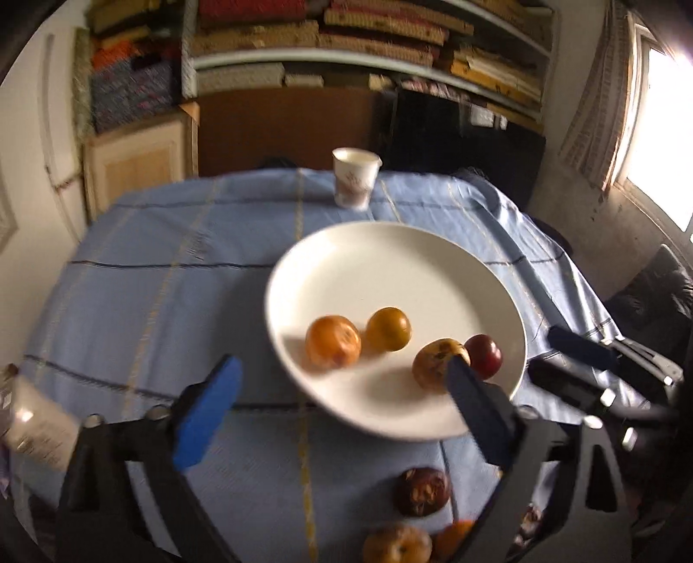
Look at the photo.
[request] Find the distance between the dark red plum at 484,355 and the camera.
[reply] 19 cm.
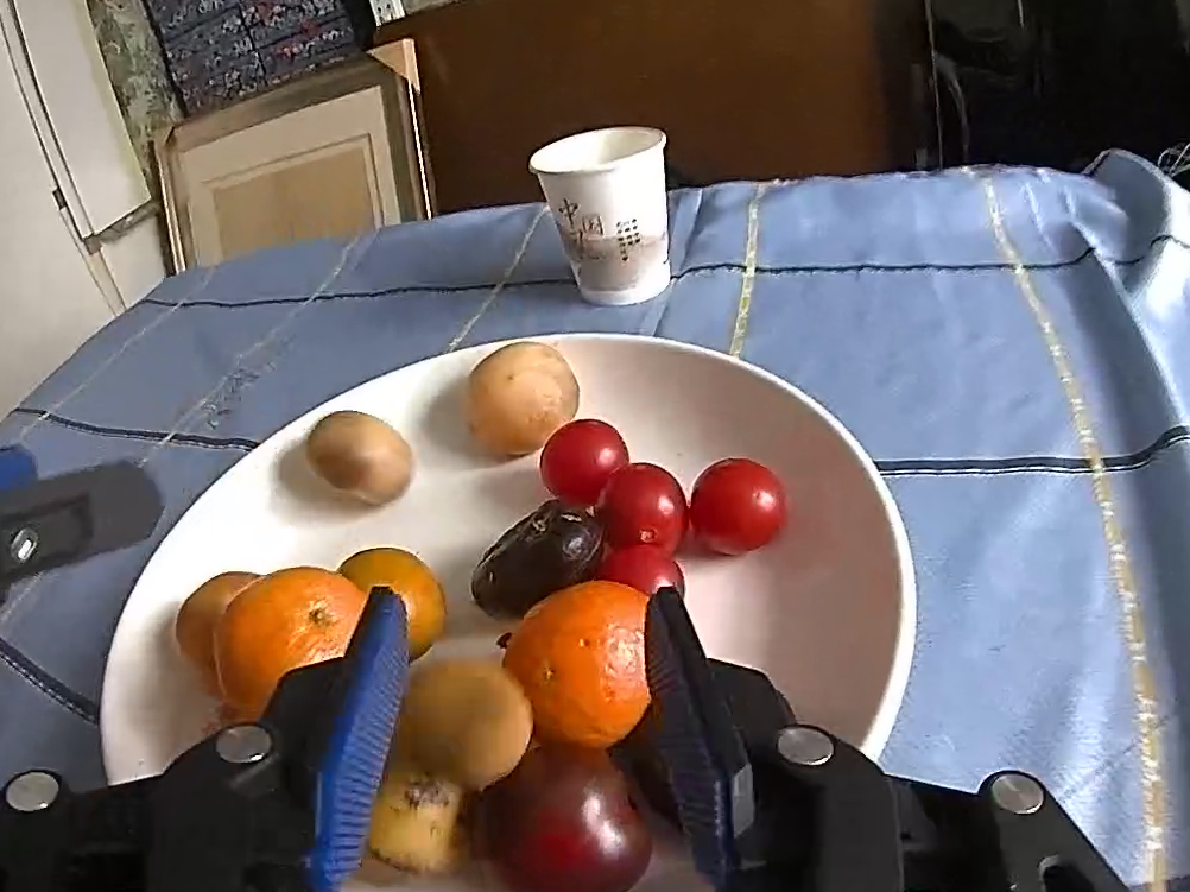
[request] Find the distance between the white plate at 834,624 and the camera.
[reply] 18 cm.
